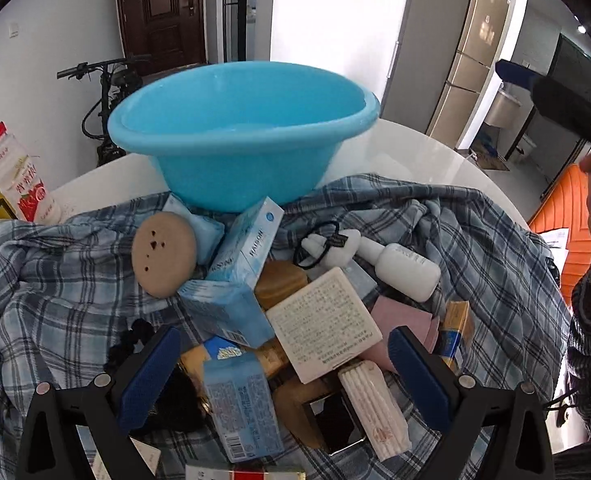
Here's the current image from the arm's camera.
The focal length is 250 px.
The point at (214, 235) or the point at (185, 387): which one is farther away from the camera?
the point at (214, 235)
Please estimate how far the point at (423, 423) lies from the point at (418, 249).
roughly 187 mm
Say which is nearer to the lens: the point at (423, 423) or the point at (407, 114).
the point at (423, 423)
Of the two, the point at (418, 249) and the point at (292, 417), which one is farther back?
the point at (418, 249)
Can you tell how far the point at (365, 206) is from the camera?
roughly 277 mm
